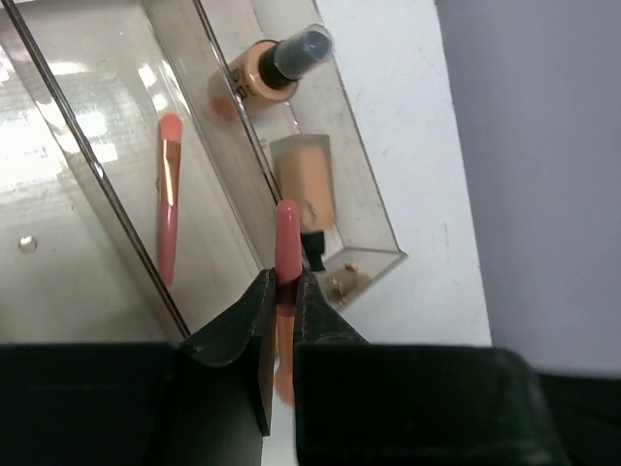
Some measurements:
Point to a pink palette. I can't spot any pink palette.
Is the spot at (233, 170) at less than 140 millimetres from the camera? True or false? false
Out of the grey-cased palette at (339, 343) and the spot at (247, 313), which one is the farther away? I can't tell, because I don't see any grey-cased palette.
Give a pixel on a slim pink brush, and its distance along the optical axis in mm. (286, 238), 132 millimetres
